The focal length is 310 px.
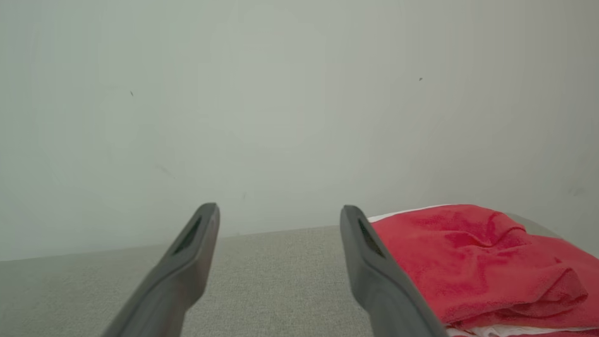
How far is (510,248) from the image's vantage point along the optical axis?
0.280m

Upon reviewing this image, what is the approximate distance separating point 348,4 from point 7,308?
691mm

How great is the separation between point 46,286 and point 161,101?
35.7 centimetres

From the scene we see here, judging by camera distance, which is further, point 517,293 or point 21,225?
point 21,225

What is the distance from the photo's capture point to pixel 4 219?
660 mm

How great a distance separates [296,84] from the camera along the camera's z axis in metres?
0.598

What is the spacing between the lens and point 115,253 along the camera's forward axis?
486 mm

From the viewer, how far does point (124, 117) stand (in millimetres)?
598

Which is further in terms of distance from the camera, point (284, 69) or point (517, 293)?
point (284, 69)

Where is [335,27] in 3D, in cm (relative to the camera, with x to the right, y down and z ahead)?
(6.6, -25.4, 57.0)

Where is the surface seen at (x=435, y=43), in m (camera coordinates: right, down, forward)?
(0.254, -0.232, 0.594)

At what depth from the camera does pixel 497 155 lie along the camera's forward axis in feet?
2.194

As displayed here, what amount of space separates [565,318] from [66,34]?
2.584ft

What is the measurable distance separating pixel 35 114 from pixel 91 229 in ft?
0.872

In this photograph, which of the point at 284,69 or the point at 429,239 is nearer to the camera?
the point at 429,239

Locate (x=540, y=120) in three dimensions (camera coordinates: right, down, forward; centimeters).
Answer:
(49.4, -9.8, 65.4)

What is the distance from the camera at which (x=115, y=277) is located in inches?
15.95

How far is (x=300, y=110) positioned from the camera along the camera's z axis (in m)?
0.615

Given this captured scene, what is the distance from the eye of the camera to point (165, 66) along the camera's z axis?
0.568 m

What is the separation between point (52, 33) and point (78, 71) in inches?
3.02

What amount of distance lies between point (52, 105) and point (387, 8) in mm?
660
